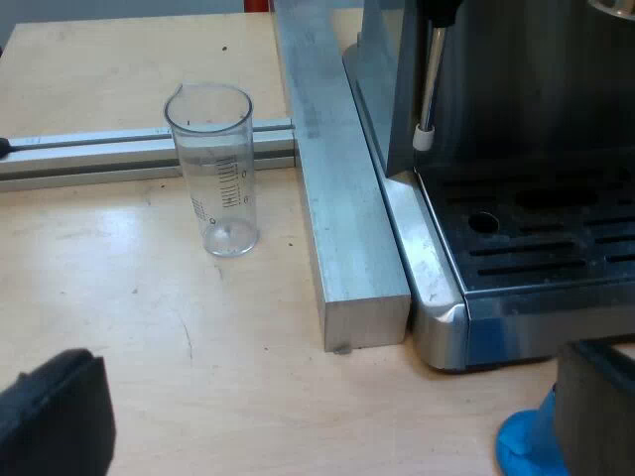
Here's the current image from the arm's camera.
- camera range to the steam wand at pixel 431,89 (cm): 36.1
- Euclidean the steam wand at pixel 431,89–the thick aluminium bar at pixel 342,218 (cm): 9.6
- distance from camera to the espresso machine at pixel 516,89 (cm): 37.8
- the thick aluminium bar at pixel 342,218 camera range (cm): 38.9
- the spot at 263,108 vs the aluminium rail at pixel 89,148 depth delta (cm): 8.0
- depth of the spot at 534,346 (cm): 35.7
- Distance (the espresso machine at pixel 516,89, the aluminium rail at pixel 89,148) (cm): 32.1
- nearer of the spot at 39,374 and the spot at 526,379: spot at 39,374
